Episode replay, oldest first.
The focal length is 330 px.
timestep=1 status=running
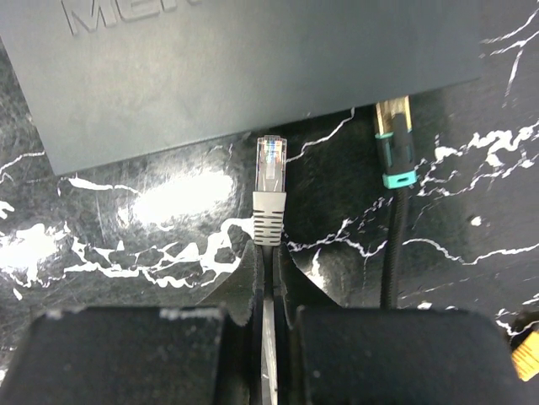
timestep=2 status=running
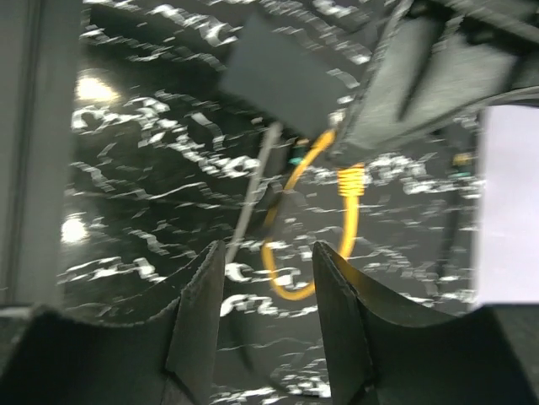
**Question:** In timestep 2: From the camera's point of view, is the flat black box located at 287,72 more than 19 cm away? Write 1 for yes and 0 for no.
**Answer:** 1

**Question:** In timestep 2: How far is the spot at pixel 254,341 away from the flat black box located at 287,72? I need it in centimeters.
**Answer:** 34.3 cm.

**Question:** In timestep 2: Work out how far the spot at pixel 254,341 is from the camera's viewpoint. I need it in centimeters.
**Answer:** 41.9 cm.

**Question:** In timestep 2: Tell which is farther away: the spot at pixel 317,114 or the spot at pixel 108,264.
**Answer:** The spot at pixel 317,114.

